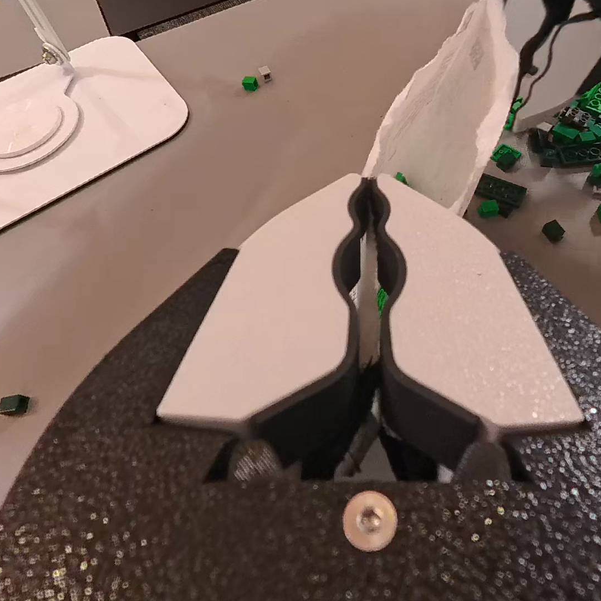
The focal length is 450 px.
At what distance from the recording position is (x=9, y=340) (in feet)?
0.986

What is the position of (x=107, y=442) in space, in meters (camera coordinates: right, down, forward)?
(-0.025, 0.018, 0.070)

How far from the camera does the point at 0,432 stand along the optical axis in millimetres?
278

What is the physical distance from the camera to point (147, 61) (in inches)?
15.29

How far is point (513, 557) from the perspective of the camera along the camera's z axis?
50 millimetres

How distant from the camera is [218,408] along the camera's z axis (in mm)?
72

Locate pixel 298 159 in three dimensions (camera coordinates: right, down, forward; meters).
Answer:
(-0.001, -0.105, 0.316)

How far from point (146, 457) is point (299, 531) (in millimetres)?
24

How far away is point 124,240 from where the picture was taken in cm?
31.6

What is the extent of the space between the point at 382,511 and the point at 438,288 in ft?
0.137

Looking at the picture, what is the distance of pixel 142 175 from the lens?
13.28 inches

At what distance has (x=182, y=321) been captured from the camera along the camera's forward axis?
0.279ft

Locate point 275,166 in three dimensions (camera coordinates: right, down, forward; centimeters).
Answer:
(-1.7, -10.0, 31.8)

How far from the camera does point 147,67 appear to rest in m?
0.385
